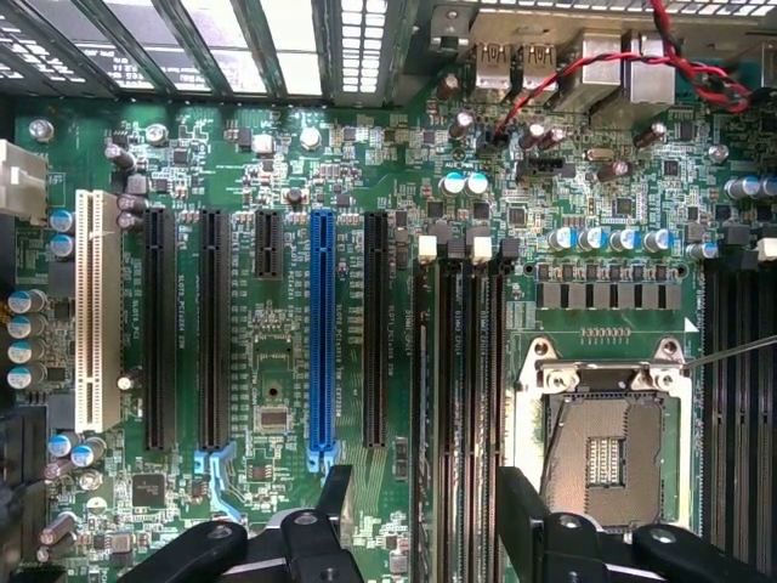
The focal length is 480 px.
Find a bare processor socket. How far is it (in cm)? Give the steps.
Location: (605, 454)
Edge pixels: (506, 434), (690, 434)
Size in the image = 690 - 506 = 184 px
Physical size ~ 8.0 cm
Depth = focal length * physical size / size in the image = 480 * 8.0 / 184 = 20.9 cm
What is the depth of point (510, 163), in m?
0.193
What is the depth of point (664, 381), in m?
0.194
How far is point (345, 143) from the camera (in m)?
0.188
